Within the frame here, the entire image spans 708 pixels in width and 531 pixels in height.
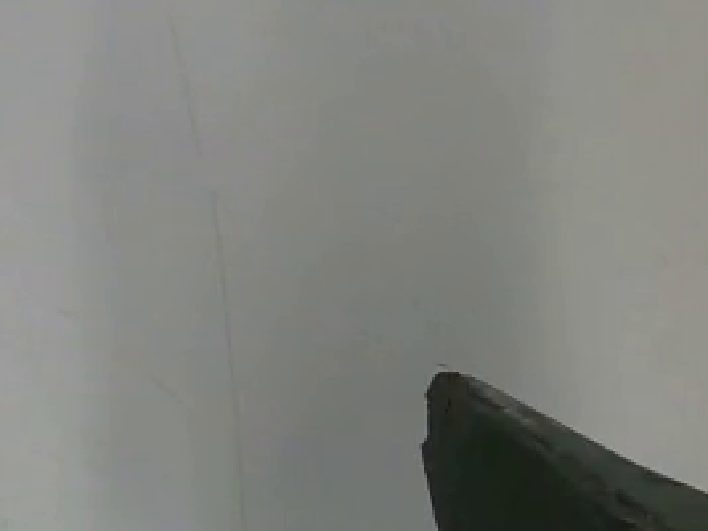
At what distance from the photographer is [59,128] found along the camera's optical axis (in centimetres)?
44.1

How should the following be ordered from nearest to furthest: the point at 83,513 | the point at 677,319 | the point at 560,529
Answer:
the point at 560,529 < the point at 677,319 < the point at 83,513

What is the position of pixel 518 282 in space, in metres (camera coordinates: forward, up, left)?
(0.385, -0.005, -0.050)

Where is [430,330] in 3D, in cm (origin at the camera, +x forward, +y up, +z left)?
(38.9, -2.1, -2.3)

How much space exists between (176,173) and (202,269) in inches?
1.51

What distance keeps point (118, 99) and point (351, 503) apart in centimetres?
17.6

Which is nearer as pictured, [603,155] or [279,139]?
[603,155]

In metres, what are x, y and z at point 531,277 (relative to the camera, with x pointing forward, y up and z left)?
(0.384, -0.004, -0.054)

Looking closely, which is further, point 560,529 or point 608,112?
point 608,112

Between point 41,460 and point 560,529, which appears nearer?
point 560,529

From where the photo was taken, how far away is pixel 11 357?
16.88 inches

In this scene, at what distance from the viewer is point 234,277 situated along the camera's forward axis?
41.0 centimetres

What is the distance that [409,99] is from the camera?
1.328ft

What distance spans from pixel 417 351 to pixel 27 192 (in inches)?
6.58

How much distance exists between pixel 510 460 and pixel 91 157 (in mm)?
335

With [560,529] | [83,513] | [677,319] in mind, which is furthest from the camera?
[83,513]

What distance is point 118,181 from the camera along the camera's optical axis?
0.430 m

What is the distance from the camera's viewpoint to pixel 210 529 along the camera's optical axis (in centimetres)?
39.6

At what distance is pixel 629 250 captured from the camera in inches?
14.89

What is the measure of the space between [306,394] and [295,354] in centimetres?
1.4

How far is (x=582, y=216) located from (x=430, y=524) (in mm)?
109

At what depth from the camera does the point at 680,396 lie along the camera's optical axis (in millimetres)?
367

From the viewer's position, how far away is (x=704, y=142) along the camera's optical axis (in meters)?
0.378
